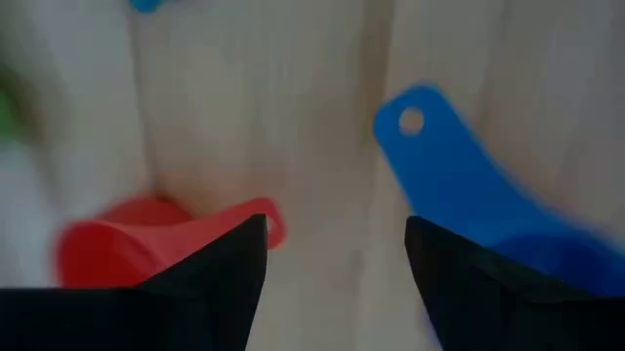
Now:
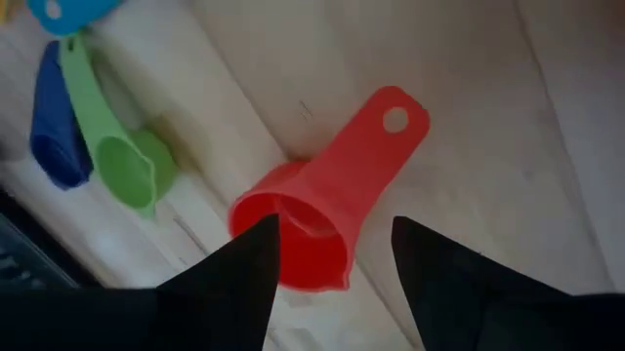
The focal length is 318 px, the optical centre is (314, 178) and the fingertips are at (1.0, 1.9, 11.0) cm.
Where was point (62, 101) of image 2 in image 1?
out of view
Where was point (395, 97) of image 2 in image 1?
[266, 203]
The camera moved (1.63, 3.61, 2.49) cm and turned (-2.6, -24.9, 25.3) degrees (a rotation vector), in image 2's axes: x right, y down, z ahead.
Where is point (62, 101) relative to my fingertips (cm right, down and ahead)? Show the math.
Same point in image 1: out of view, so can't triangulate
Depth by eye ≈ 22.5 cm
Right of the camera ≈ -18.2 cm
Down from the camera ≈ -5.5 cm
Offset = (right, down, depth) - fingertips = (-18.2, -5.5, 22.5) - (1.0, 1.9, 11.0) = (-19.2, -7.4, 11.5) cm
If I closed now, would that point be between the fingertips? no
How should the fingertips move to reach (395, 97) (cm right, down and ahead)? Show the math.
Same point in image 1: (266, 203)
Lens distortion: small
Corrected for the turn = (266, 203) rotated by (2.6, 24.9, -25.3) degrees = (415, 177)
Parallax in y = 177 - 97 = 80 px
Pixels from centre = 177 - 178 = -1 px
Depth = (focal length × move down - pixels from centre × move ahead) / parallax = (318 × 3.61 - (-1) × 2.49) / 80 = (1147.98 - (-2.49)) / 80 = 1150.47 / 80 = 14.4 cm
Right of the camera = (x - centre x) × depth / focal length = (395 - 314) × 14.4 / 318 = 3.7 cm
Down from the camera = (y - centre y) × depth / focal length = (97 - 178) × 14.4 / 318 = -3.7 cm
Offset = (right, down, depth) - fingertips = (3.7, -3.7, 14.4) - (1.0, 1.9, 11.0) = (2.7, -5.6, 3.4) cm
If I closed now, would that point be between the fingertips? no
